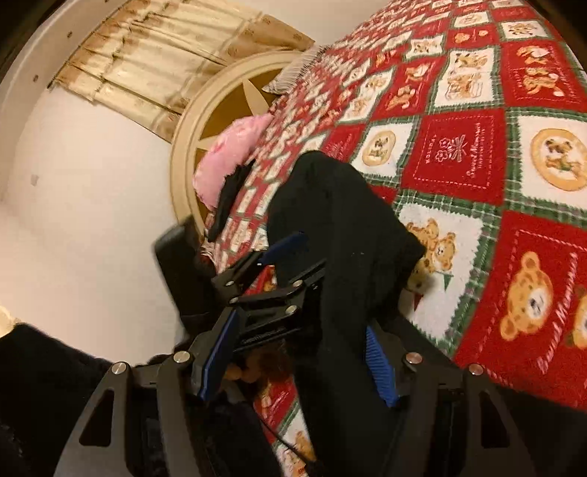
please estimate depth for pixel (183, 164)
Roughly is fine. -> Approximately 144 centimetres.
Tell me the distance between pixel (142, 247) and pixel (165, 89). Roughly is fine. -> I get 120 centimetres.
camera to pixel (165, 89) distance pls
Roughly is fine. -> 127 centimetres or so.
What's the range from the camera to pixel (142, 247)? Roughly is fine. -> Approximately 121 centimetres.
